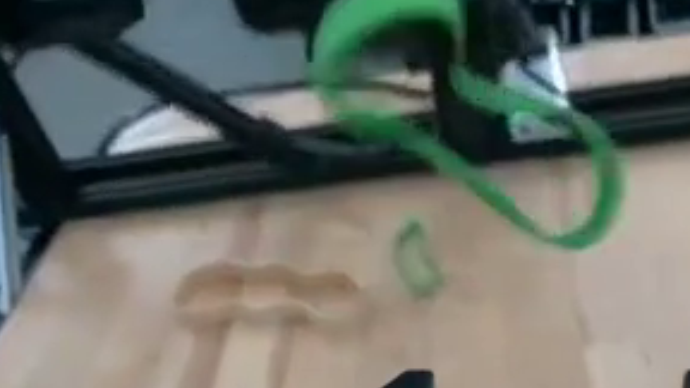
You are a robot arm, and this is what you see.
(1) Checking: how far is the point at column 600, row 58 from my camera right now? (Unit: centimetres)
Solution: about 71.2 centimetres
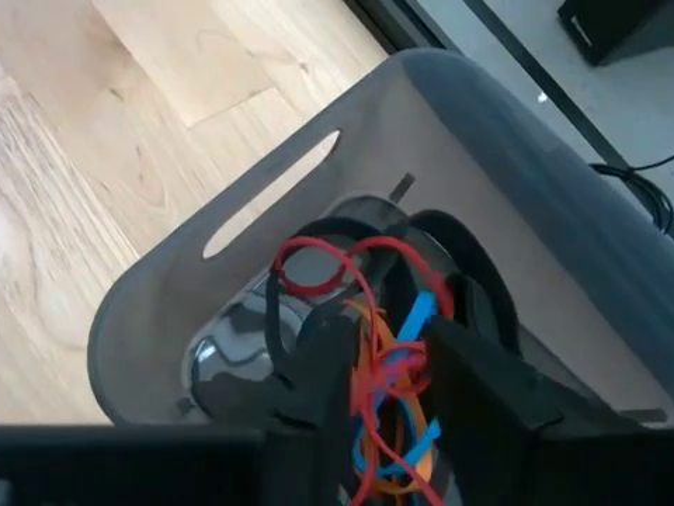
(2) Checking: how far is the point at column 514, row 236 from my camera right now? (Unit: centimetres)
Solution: about 20.3 centimetres
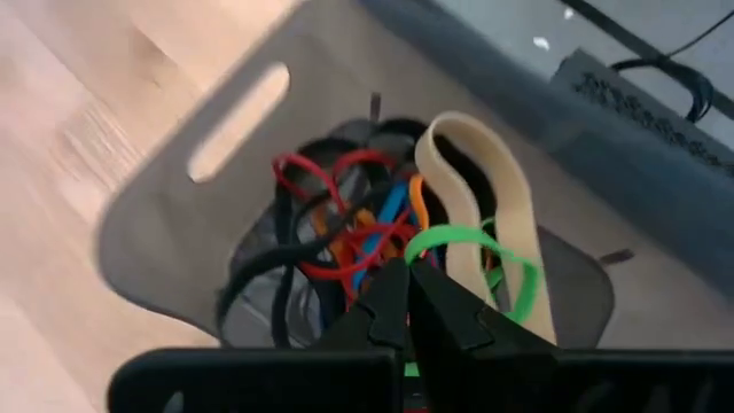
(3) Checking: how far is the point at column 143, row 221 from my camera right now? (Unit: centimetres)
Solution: about 12.2 centimetres
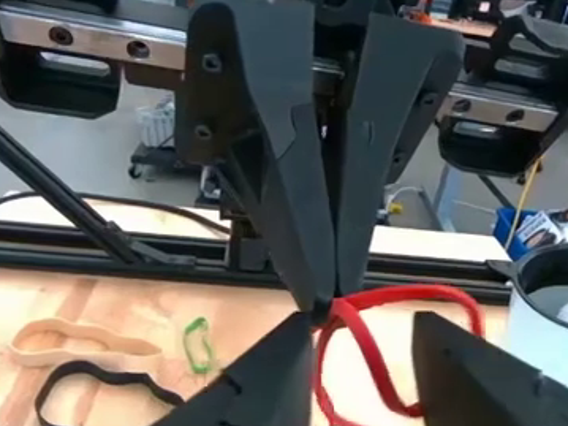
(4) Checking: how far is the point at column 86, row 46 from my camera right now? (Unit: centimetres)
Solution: about 14.8 centimetres
